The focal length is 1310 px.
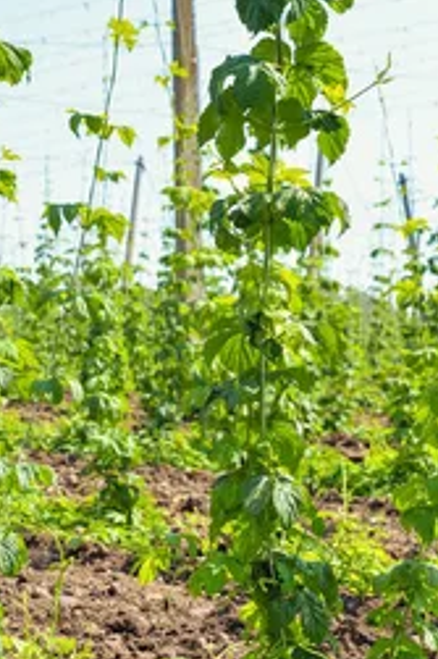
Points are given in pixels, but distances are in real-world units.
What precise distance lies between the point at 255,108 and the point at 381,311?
38.0ft

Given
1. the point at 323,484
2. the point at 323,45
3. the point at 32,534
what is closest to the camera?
the point at 323,45

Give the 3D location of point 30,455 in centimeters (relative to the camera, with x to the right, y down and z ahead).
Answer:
(-122, 81, 862)

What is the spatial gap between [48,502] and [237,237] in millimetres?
4053

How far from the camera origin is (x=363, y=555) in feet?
18.9

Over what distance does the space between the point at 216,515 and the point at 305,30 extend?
112 centimetres

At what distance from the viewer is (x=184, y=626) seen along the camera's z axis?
16.4 ft

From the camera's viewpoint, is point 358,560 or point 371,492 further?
point 371,492

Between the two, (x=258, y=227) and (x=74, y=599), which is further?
(x=74, y=599)

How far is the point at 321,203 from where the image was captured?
9.60 ft

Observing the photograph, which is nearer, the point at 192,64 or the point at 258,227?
the point at 258,227

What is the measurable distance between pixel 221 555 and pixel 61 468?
17.6ft

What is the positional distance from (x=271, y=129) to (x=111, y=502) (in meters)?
4.08

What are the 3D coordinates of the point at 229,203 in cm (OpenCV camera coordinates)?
(2, -29, 303)

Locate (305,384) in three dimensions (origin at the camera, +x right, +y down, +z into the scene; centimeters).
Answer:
(20, 13, 308)

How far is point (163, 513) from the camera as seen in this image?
6.97 metres

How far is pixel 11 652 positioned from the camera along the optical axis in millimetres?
4325

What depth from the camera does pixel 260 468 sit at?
307 cm

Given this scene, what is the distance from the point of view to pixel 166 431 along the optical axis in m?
9.17

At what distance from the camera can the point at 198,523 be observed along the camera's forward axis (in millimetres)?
6707

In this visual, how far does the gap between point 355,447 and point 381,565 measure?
4060 millimetres

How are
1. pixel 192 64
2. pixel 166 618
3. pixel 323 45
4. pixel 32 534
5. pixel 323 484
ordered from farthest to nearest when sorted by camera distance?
pixel 192 64 → pixel 323 484 → pixel 32 534 → pixel 166 618 → pixel 323 45

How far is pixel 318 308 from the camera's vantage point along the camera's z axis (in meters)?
9.89
